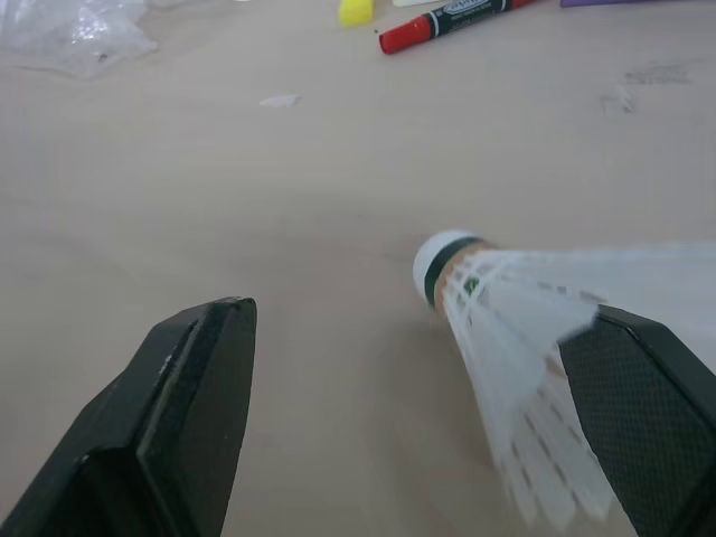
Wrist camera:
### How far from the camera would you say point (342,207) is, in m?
0.177

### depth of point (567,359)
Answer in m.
0.090

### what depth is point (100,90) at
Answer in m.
0.352

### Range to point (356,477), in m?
0.099

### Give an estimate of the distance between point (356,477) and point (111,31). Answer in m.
0.419

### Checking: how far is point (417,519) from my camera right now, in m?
0.090

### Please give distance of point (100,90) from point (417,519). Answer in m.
0.396

